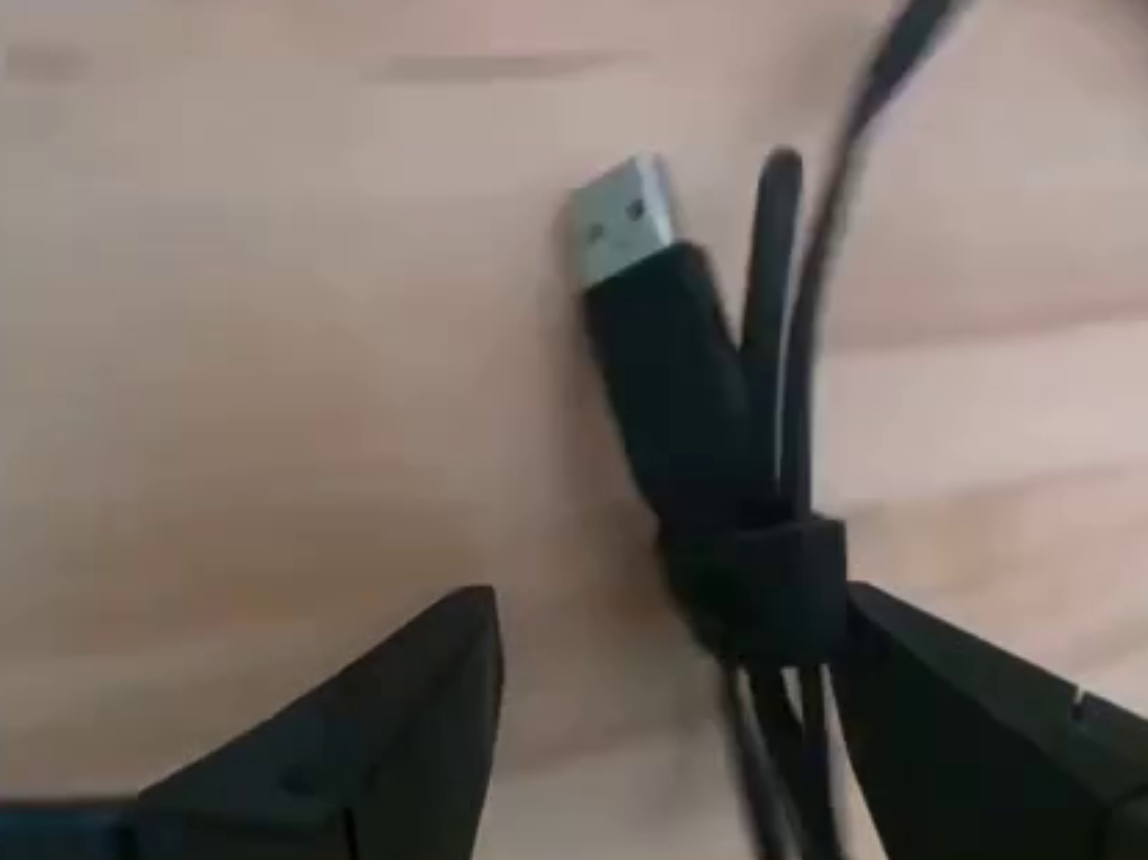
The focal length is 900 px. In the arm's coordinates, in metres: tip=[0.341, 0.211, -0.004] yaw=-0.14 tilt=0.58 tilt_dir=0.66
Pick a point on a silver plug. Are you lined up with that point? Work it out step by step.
Silver plug: pixel (726, 493)
Spot straight below the gripper: (671, 628)
Offset right in the picture ≈ 0.003 m
Offset up in the picture ≈ 0.017 m
Picture right, in the arm's axes = (cos(yaw), sin(yaw)) = (cos(-0.14), sin(-0.14)) = (0.990, -0.140)
Picture up, in the arm's axes = (-sin(yaw), cos(yaw)) = (0.140, 0.990)
Move = offset right × picture right + offset up × picture up = 0.003 × (0.990, -0.140) + 0.017 × (0.140, 0.990) = (0.005, 0.016) m
Goal = tip + move = (0.341, 0.211) + (0.005, 0.016) = (0.346, 0.227) m
Distance to move = √(0.005² + 0.016²) = 0.017 m
Lined up (within 0.02 m)? 0.017 < 0.02, so yes
